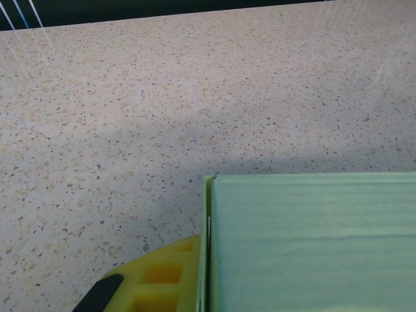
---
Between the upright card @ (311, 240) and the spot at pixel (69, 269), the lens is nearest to the upright card @ (311, 240).
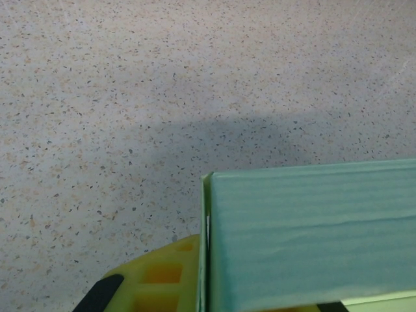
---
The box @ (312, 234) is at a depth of 56mm.
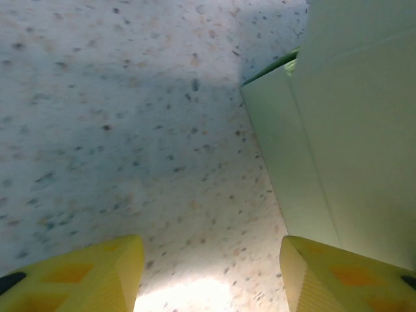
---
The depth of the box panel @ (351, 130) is 76mm.
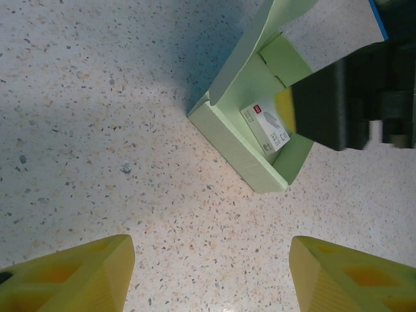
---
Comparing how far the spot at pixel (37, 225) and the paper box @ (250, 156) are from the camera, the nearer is the spot at pixel (37, 225).
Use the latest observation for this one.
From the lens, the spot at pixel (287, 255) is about 250mm away.
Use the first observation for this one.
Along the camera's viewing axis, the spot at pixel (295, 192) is 65mm out.
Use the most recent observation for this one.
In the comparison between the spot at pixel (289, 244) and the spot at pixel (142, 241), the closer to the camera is the spot at pixel (142, 241).
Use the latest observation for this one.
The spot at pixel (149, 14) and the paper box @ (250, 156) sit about 166mm from each other.
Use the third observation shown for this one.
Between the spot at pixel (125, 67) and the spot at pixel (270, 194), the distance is 88mm.
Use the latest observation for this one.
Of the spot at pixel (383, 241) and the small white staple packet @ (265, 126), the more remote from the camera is the spot at pixel (383, 241).
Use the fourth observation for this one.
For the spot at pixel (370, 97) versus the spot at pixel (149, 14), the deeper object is the spot at pixel (149, 14).
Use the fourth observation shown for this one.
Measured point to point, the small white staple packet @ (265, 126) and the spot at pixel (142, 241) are 160mm apart.
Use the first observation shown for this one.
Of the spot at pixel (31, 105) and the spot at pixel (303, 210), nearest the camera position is the spot at pixel (303, 210).
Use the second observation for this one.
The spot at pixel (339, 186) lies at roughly 65mm from the camera.
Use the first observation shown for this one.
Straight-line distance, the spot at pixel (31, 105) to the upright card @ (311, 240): 296mm.
